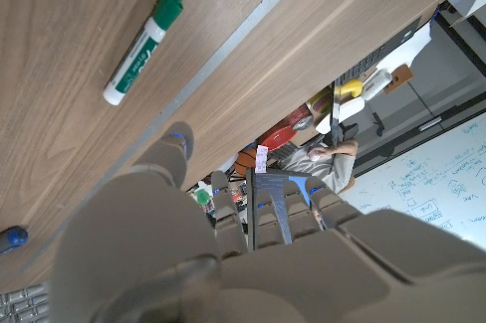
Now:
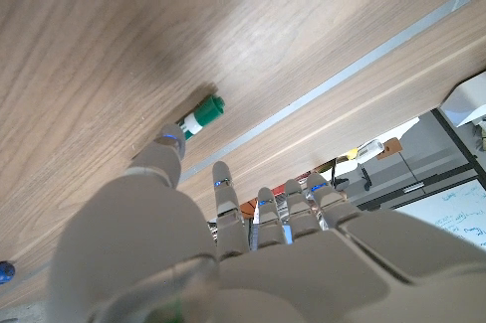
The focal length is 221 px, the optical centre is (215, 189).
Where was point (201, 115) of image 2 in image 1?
[160, 16]
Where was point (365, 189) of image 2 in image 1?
[378, 134]
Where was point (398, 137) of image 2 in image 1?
[408, 64]
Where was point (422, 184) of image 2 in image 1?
[440, 119]
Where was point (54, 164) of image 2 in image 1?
[24, 98]
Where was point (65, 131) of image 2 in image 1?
[21, 51]
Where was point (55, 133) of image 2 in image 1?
[11, 54]
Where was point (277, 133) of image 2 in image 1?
[257, 47]
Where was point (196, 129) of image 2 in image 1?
[159, 35]
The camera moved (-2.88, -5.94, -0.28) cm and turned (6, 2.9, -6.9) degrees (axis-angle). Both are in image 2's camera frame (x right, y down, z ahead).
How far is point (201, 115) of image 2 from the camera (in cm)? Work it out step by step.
Same point in image 1: (160, 16)
Lens distortion: small, but non-square pixels can throw off triangulation
Depth by eye ≈ 20.3 cm
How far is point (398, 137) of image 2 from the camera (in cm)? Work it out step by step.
Same point in image 1: (408, 64)
Lens distortion: small, but non-square pixels can throw off triangulation
Depth by eye ≈ 90.3 cm
